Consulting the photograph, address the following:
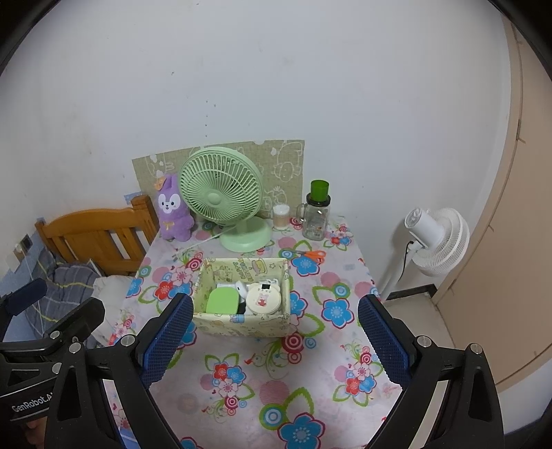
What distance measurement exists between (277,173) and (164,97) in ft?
1.486

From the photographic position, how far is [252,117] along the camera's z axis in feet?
1.844

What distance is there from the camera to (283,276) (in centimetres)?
47.4

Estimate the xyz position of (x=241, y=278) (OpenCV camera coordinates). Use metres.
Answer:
(-0.081, 0.103, 0.515)

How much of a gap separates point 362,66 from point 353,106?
14.5cm

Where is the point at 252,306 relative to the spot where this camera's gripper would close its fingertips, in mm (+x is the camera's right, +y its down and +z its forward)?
(-46, 107, 290)

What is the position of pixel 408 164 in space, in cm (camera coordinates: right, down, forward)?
(51.4, -27.3, 66.0)

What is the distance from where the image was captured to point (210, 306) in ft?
1.471

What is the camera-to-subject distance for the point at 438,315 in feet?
3.644

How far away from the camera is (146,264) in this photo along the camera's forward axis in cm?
60.9

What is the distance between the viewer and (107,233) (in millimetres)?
762

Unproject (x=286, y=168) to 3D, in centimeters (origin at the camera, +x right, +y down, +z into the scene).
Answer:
(4.1, -22.4, 67.4)

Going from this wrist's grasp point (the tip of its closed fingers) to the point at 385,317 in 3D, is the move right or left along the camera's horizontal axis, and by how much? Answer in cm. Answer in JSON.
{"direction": "right", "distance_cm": 5.3}

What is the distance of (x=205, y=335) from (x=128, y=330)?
22.5cm

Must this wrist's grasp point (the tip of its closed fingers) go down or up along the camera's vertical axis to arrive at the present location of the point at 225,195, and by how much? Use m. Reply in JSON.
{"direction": "up", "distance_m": 0.131}

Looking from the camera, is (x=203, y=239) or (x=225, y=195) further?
(x=203, y=239)

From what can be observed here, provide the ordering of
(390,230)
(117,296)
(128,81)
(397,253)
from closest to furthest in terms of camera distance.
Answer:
(128,81)
(117,296)
(390,230)
(397,253)

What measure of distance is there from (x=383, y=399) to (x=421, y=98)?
2.910 feet

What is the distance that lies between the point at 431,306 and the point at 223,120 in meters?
1.677

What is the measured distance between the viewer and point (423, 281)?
1196 mm

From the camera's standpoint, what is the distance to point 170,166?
0.635 metres

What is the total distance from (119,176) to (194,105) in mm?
402

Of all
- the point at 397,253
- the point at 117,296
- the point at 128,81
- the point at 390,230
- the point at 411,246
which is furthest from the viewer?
the point at 397,253

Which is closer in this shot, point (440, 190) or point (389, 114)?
point (389, 114)

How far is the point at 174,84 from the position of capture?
1.516ft

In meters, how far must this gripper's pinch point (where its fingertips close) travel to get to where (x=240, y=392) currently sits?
0.346

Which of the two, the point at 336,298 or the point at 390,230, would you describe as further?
the point at 390,230
